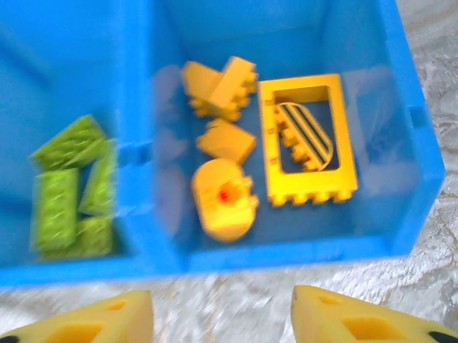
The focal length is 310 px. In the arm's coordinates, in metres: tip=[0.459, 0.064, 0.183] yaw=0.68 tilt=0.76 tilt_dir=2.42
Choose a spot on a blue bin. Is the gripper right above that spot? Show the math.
Blue bin: pixel (51, 62)
Going straight down, the gripper lands at: (253, 288)
Offset right in the image ≈ -0.192 m
Offset up in the image ≈ 0.226 m
Image right, in the arm's axes = (cos(yaw), sin(yaw)) = (cos(0.68), sin(0.68)) = (0.778, 0.629)
Image up, in the arm's axes = (-sin(yaw), cos(yaw)) = (-0.629, 0.778)
Move = offset right × image right + offset up × image up = -0.192 × (0.778, 0.629) + 0.226 × (-0.629, 0.778) = (-0.292, 0.055) m
Target = tip + move = (0.459, 0.064) + (-0.292, 0.055) = (0.167, 0.119) m
Distance to move = √((-0.292)² + 0.055²) = 0.297 m
Lined up (within 0.02 m)? 0.297 ≥ 0.02, so no
